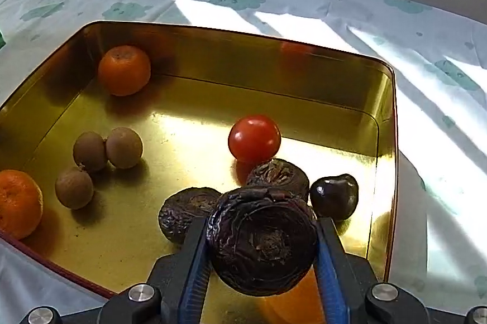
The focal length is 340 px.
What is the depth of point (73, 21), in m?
0.35
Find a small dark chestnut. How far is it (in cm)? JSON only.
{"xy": [335, 195], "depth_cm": 17.4}
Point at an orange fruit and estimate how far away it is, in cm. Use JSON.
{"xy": [297, 303], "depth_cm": 13.3}
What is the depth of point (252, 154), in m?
0.20
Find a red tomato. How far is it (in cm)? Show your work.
Pixel: (254, 138)
Edge pixels: (229, 151), (278, 128)
Size in pixels = √((278 − 229)² + (151 − 128)²) = 54 px
Actual size ≈ 3.1 cm
Depth = focal length × actual size / size in pixels = 340 × 3.1 / 54 = 19.5 cm
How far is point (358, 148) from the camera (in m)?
0.22
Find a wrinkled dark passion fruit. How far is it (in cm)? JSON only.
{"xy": [262, 245], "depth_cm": 10.5}
